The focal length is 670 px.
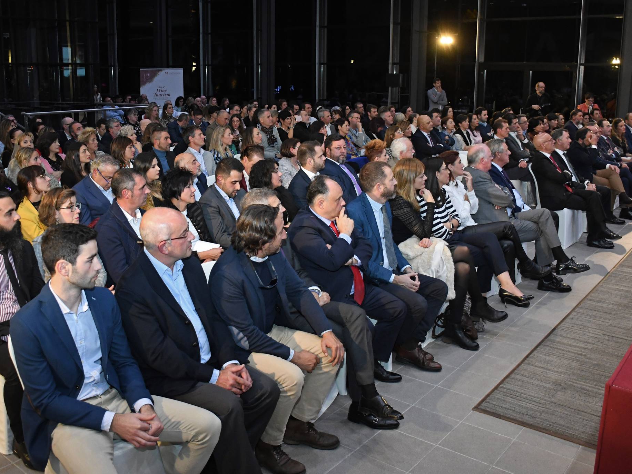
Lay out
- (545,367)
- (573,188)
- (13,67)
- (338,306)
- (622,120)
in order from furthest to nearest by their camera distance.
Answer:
(13,67)
(622,120)
(573,188)
(545,367)
(338,306)

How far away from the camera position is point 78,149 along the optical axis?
6276 mm

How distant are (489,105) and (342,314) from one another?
13.8 meters

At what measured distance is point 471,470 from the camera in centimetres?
338

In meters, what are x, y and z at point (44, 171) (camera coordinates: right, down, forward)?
(-1.96, -0.47, 4.72)

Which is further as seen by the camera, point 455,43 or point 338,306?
point 455,43

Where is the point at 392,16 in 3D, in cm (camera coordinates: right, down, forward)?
(193, -559, 1701)

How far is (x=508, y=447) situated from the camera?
3600 mm

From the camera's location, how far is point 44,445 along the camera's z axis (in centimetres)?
276

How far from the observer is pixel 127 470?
2758 mm

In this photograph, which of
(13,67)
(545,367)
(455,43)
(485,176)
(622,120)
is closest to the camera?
(545,367)

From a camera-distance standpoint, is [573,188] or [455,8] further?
[455,8]

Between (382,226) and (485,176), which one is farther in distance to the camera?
(485,176)

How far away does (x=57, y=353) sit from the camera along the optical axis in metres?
2.68

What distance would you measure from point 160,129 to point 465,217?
3377mm

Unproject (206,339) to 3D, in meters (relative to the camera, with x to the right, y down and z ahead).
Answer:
(-0.53, 0.50, 3.24)

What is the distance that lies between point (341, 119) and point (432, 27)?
26.9 ft

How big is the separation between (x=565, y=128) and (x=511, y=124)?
718mm

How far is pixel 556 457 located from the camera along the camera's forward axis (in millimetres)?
3511

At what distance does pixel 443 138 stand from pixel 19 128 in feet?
19.9

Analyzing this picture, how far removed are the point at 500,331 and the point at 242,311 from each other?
267cm

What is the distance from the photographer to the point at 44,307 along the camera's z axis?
2687 mm

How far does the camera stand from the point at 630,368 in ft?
9.37
